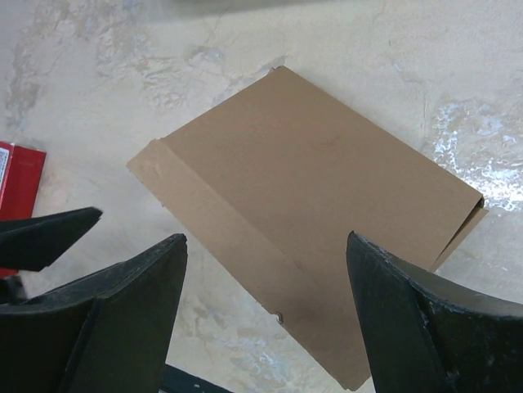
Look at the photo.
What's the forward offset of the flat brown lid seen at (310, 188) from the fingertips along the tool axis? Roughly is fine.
Roughly 6 cm.
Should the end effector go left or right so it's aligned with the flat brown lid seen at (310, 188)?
Right.
